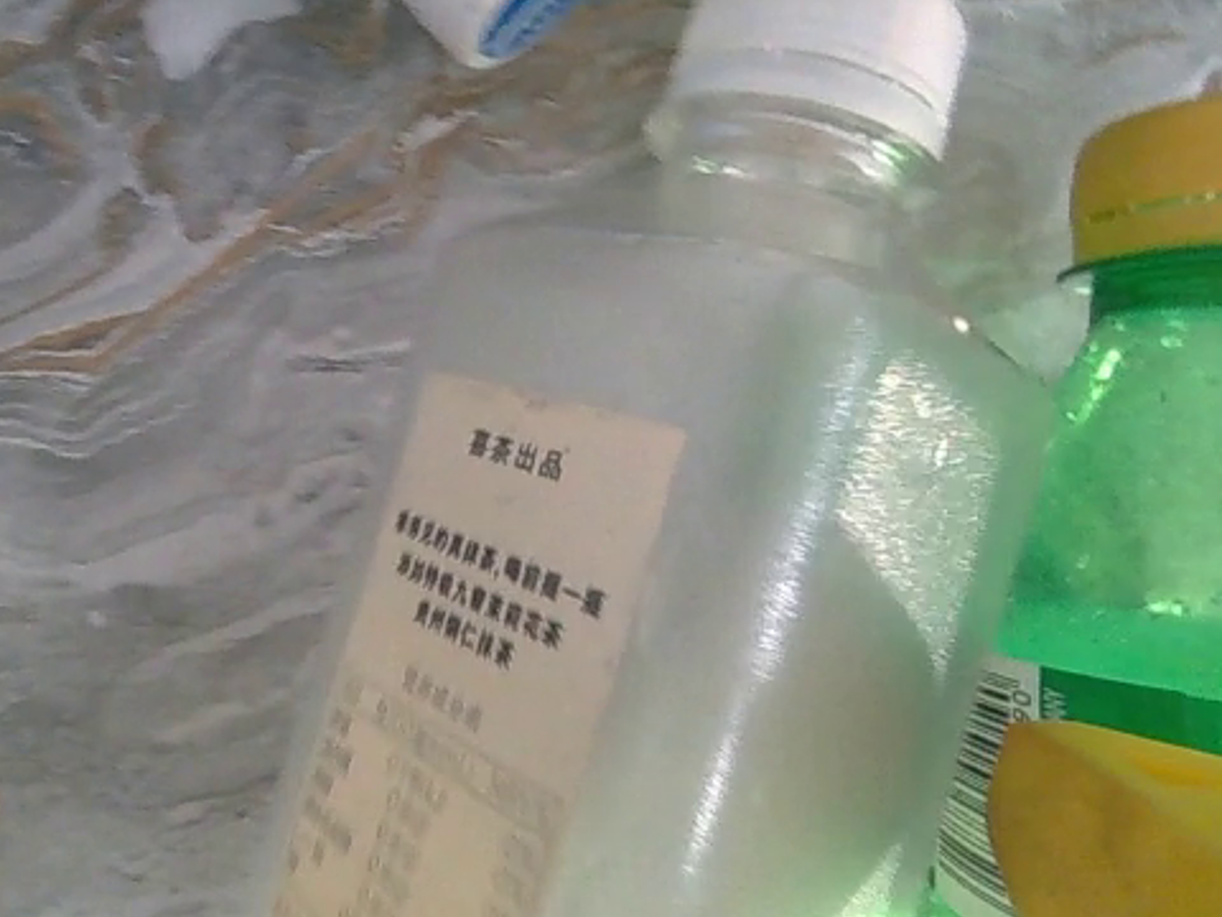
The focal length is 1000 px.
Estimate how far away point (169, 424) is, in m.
0.142
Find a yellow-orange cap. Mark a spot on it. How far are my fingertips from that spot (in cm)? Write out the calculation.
Where the fingertips would meet: pixel (484, 785), depth ≈ 9.3 cm
Yellow-orange cap: pixel (1174, 177), depth ≈ 11.1 cm
Ahead = object depth - fingertip depth = 11.1 - 9.3 = 1.8 cm
Right of the fingertips ≈ 7.8 cm
Down from the fingertips ≈ -6.1 cm
Distance = √(ahead² + right² + down²) = √(1.8² + 7.8² + (-6.1)²) = 10.1 cm
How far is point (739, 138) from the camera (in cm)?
10.4
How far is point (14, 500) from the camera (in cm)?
14.1
